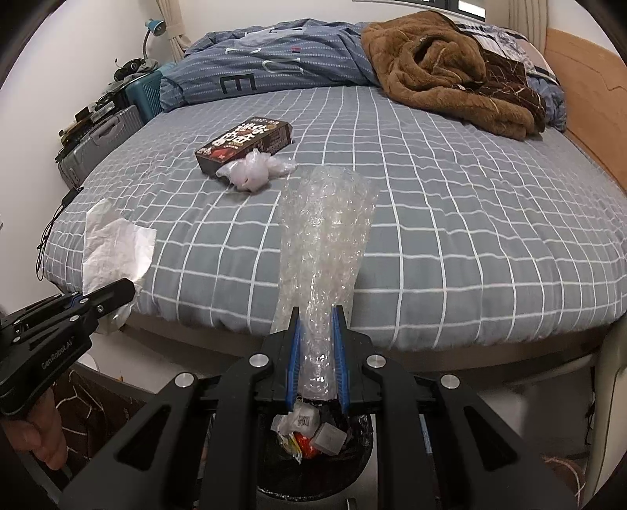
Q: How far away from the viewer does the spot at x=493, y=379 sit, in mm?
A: From the lens, the spot at x=493, y=379 is about 539 millimeters away.
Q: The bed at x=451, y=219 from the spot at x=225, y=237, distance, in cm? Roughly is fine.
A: The direct distance between the bed at x=451, y=219 and the spot at x=225, y=237 works out to 28 centimeters.
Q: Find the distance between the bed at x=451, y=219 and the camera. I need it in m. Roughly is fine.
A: In camera coordinates, the bed at x=451, y=219 has a depth of 0.27 meters.
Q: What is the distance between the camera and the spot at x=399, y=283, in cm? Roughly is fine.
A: The spot at x=399, y=283 appears at a camera distance of 23 centimeters.
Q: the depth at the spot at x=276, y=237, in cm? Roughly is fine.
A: The distance from the camera to the spot at x=276, y=237 is 26 centimeters.
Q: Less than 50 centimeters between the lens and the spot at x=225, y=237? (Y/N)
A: Y.
